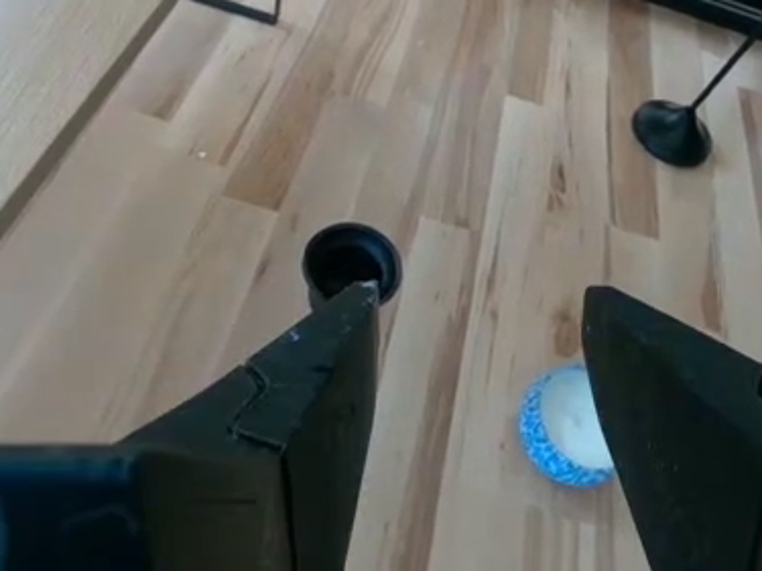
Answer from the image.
<question>How far ahead of the fingertips is the black round-cupped candle stick holder at pixel column 348, row 257, measured along the gripper's pointing direction? Tell me briefly.</question>
<answer>10.8 centimetres from the fingertips.</answer>
<question>Should you shift left or right to be lined up with the black round-cupped candle stick holder at pixel column 348, row 257? Tell me briefly.</question>
<answer>The black round-cupped candle stick holder at pixel column 348, row 257? left.</answer>
